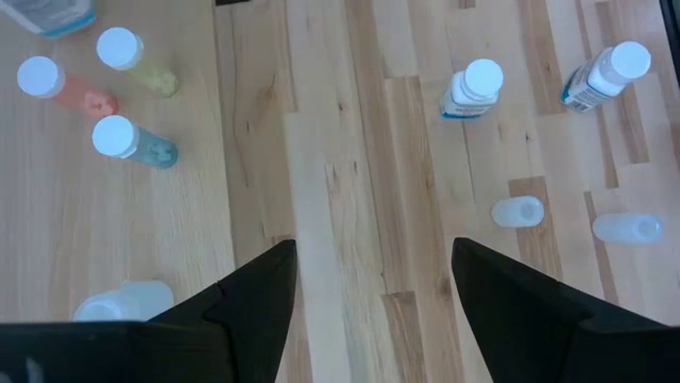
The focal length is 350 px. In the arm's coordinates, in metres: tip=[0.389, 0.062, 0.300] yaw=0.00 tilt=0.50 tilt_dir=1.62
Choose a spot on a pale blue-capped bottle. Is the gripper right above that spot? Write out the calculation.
Pale blue-capped bottle: at (121, 139)
Where the gripper would land: (360, 249)
Gap right in the picture ≈ -0.153 m
Gap up in the picture ≈ 0.070 m
Picture right, in the arm's axes = (cos(yaw), sin(yaw)) = (cos(0.00), sin(0.00)) = (1.000, 0.000)
Picture up, in the arm's axes = (-sin(yaw), cos(yaw)) = (0.000, 1.000)
Move = gap right * picture right + gap up * picture up = -0.153 * (1.000, 0.000) + 0.070 * (0.000, 1.000) = (-0.153, 0.070) m
Target = tip + move = (0.389, 0.062) + (-0.153, 0.070) = (0.236, 0.132) m
Length of the move = sqrt((-0.153)^2 + 0.070^2) = 0.168 m
Lined up (within 0.02 m)? 0.168 >= 0.02, so no
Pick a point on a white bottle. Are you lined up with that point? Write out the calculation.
White bottle: at (622, 63)
Where the gripper would land: (360, 249)
Gap right in the picture ≈ 0.266 m
Gap up in the picture ≈ 0.184 m
Picture right, in the arm's axes = (cos(yaw), sin(yaw)) = (cos(0.00), sin(0.00)) = (1.000, 0.000)
Picture up, in the arm's axes = (-sin(yaw), cos(yaw)) = (0.000, 1.000)
Move = gap right * picture right + gap up * picture up = 0.266 * (1.000, 0.000) + 0.184 * (0.000, 1.000) = (0.266, 0.184) m
Target = tip + move = (0.389, 0.062) + (0.266, 0.184) = (0.655, 0.246) m
Length of the move = sqrt(0.266^2 + 0.184^2) = 0.323 m
Lined up (within 0.02 m)? 0.323 >= 0.02, so no
